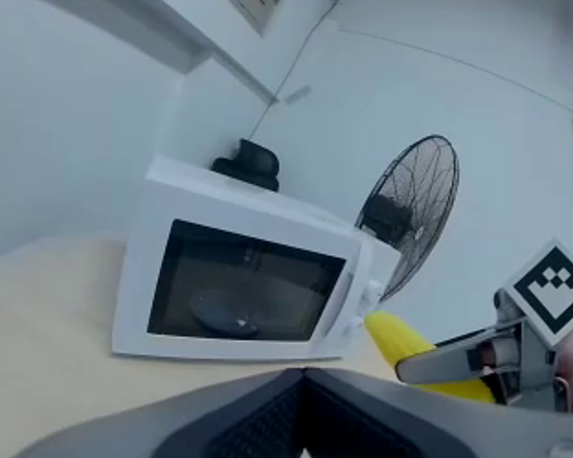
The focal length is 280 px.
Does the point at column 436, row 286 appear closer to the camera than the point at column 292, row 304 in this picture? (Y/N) N
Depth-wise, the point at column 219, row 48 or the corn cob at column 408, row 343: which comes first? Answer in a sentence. The corn cob at column 408, row 343 is in front.
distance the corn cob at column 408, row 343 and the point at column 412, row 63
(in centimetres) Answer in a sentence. They're about 179.8 centimeters apart.
